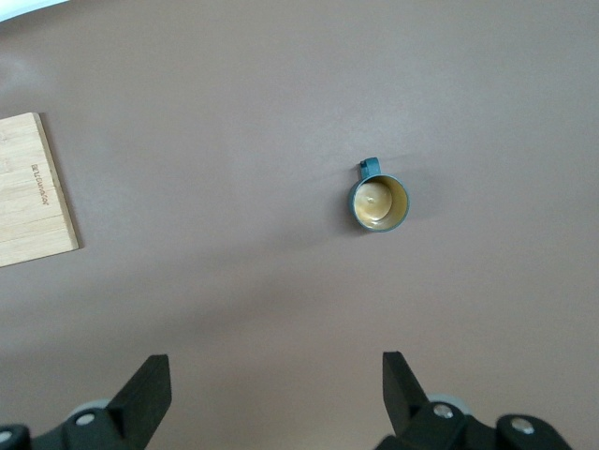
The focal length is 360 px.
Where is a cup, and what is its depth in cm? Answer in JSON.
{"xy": [379, 201], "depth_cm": 60.6}
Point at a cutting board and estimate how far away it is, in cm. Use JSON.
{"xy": [36, 227], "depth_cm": 61.3}
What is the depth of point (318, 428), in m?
0.663
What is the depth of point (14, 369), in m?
0.665
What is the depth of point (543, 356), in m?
0.633
